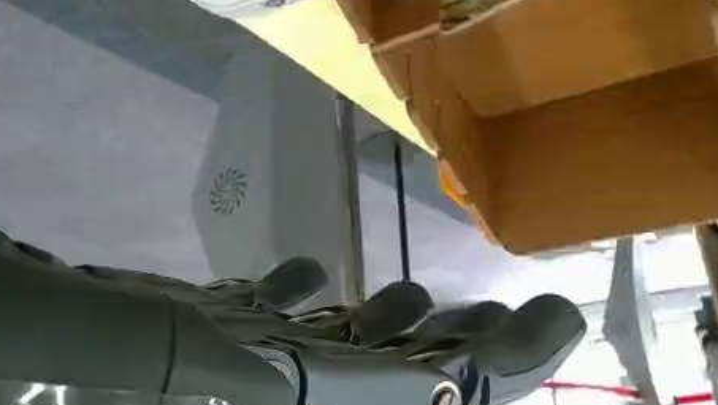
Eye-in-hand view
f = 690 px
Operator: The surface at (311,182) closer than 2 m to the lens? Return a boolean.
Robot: True
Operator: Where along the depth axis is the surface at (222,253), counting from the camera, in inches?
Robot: 48.1 in
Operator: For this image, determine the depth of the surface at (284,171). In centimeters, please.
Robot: 123.7 cm
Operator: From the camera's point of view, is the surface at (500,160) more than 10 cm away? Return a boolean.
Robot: True
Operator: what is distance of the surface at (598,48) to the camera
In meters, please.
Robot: 0.256 m
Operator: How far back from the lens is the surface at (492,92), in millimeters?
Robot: 282 mm
